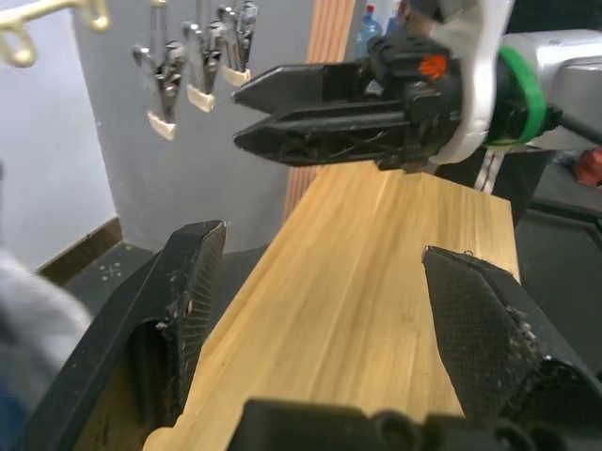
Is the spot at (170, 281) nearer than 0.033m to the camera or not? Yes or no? no
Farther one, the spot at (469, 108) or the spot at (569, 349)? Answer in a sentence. The farther one is the spot at (469, 108).
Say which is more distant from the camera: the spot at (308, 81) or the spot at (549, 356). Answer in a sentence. It would be the spot at (308, 81).
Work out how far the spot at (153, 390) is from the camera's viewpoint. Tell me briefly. 0.067m, roughly.
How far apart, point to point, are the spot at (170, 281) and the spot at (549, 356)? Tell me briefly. Roughly 0.067m.
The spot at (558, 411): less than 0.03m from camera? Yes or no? no
